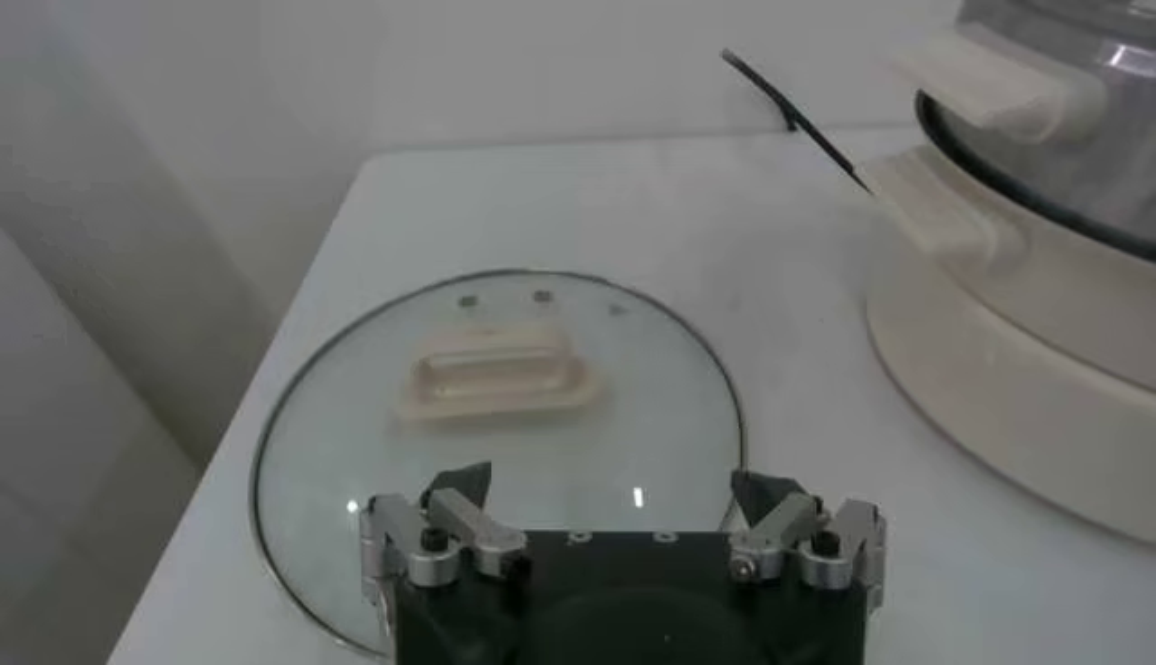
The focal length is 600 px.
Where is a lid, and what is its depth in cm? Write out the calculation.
Position in the image: (535, 373)
Endpoints: (253, 522), (715, 355)
Size in pixels = √((715 − 253)² + (522 − 355)²) = 491 px
True size ≈ 28.6 cm
Depth = focal length × true size / size in pixels = 600 × 28.6 / 491 = 34.9 cm
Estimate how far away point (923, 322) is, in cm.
33.4
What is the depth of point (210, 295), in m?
0.724
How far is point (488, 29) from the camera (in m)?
0.556
